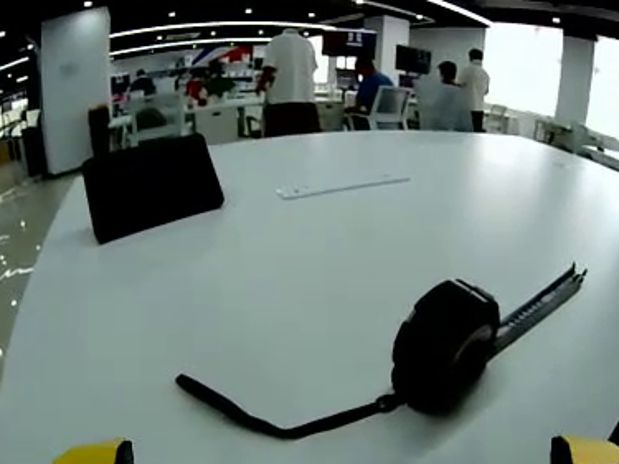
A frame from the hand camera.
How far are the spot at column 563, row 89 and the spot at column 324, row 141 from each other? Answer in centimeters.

539.9 centimeters

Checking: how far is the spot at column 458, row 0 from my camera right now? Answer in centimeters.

462.9 centimeters

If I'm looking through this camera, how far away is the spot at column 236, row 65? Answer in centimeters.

615.8 centimeters

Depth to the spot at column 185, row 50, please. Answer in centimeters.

623.4 centimeters

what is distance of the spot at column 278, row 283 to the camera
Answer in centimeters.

38.2 centimeters

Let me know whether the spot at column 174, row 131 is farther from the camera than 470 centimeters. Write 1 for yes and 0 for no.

0

